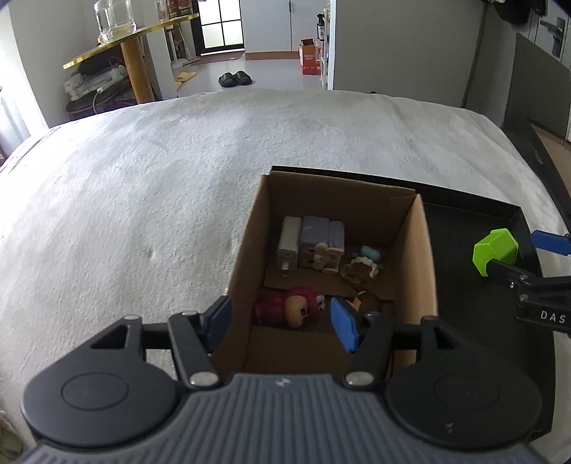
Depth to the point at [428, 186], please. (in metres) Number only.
0.339
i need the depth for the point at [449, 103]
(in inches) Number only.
55.7
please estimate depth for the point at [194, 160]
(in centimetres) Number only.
46.7
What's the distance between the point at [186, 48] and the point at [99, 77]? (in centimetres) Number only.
206.3
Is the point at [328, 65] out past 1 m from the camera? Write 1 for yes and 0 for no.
1
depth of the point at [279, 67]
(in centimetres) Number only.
216.6
